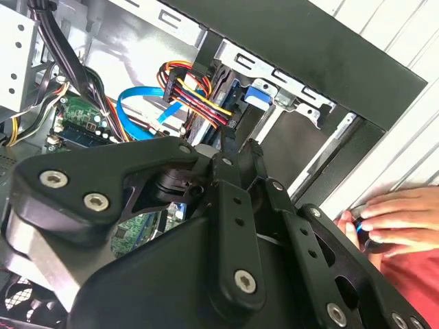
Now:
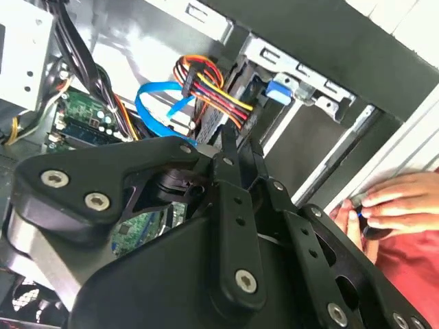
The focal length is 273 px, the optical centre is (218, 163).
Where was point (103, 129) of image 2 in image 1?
[100, 133]
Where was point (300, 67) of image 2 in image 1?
[276, 73]
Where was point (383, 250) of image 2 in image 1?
[388, 265]
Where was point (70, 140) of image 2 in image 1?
[67, 143]
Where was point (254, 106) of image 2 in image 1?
[233, 112]
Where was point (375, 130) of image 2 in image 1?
[357, 138]
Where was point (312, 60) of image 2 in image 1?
[286, 66]
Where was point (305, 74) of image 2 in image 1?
[282, 80]
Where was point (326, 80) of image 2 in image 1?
[304, 86]
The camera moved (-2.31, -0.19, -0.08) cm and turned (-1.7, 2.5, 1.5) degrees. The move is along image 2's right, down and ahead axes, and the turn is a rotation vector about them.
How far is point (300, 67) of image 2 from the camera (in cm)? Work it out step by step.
In image 1: (276, 73)
Lens distortion: small
Without the rotation = (276, 73) rotated by (1.7, -2.5, -1.5) degrees = (262, 63)
Disparity in x = 262 - 300 = -38 px
Pixels from centre = 262 - 218 = 44 px
Depth = (focal length * move right - pixels from centre * move ahead) / disparity = (273 * (-2.31) - 44 * (-0.08)) / (-38) = (-630.63 - (-3.52)) / (-38) = -627.11 / (-38) = 16.5 cm
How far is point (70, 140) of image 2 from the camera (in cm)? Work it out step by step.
In image 1: (67, 143)
Lens distortion: small
Without the rotation = (67, 143) rotated by (1.7, -2.5, -1.5) degrees = (50, 138)
Disparity in x = 50 - 70 = -20 px
Pixels from centre = 50 - 218 = -168 px
Depth = (focal length * move right - pixels from centre * move ahead) / disparity = (273 * (-2.31) - (-168) * (-0.08)) / (-20) = (-630.63 - 13.44) / (-20) = -644.07 / (-20) = 32.2 cm
